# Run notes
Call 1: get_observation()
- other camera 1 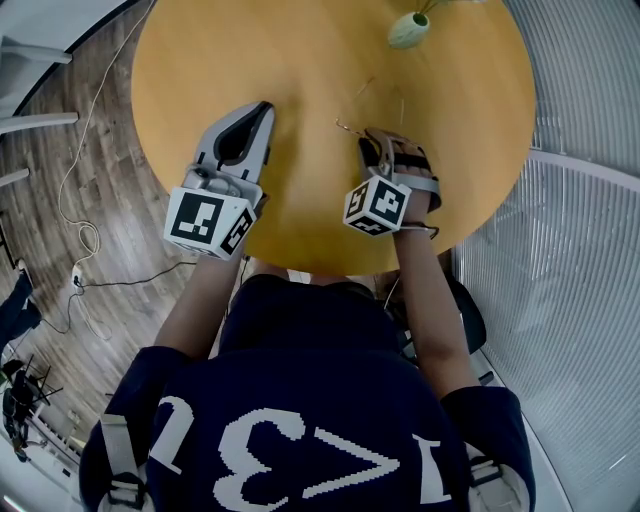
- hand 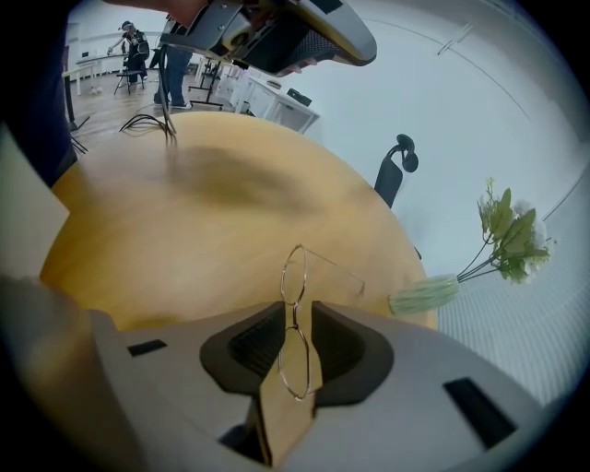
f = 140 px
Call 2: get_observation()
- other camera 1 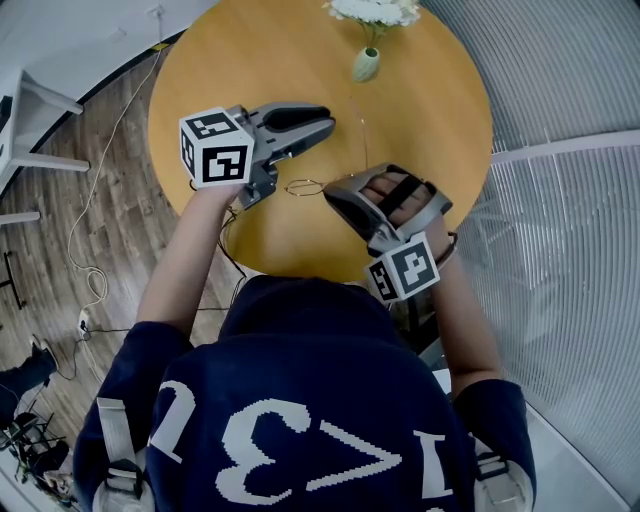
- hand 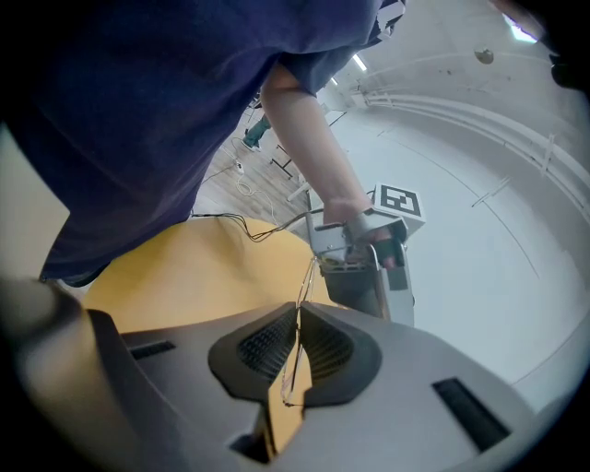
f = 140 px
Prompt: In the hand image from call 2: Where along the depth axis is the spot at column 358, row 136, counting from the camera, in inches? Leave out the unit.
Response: 112.0

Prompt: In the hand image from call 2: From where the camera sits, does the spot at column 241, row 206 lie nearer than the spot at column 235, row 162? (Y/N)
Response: Y

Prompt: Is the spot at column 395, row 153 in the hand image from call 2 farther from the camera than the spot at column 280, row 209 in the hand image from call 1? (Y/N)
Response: Y

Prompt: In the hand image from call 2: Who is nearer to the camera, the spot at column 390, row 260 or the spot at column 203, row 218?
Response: spot at column 390, row 260

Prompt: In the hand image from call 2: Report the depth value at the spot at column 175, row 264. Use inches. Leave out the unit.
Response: 8.9

